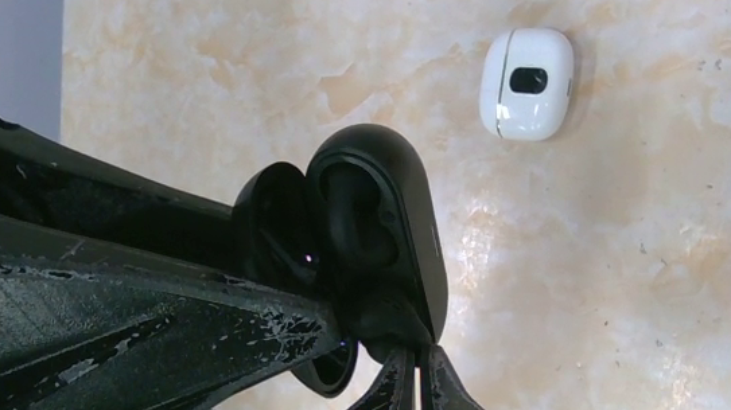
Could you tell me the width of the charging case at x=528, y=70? 1.7 inches
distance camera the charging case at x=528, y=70 10.9 inches
